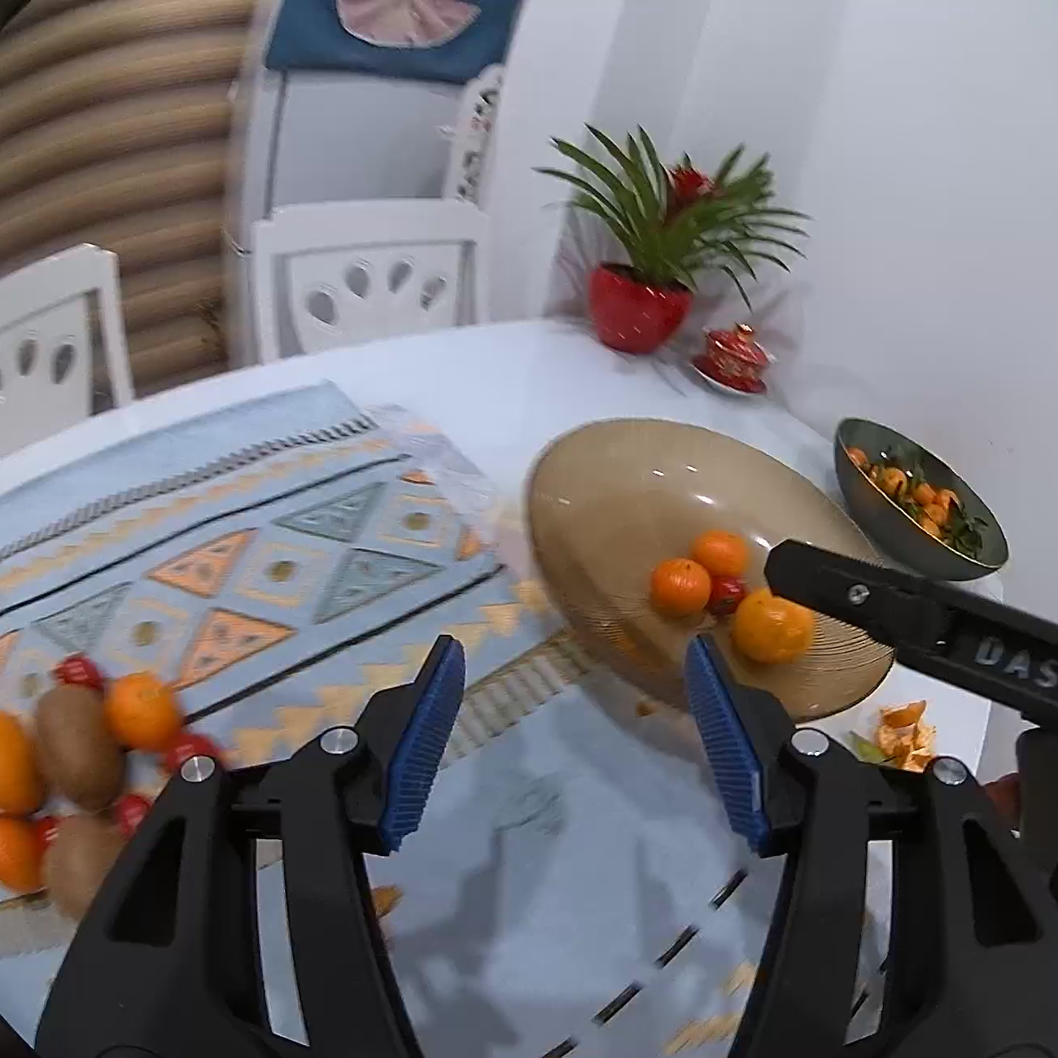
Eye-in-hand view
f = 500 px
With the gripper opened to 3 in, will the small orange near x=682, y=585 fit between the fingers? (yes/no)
yes
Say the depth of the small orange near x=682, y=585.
roughly 13 in
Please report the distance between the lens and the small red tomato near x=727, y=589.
roughly 14 in
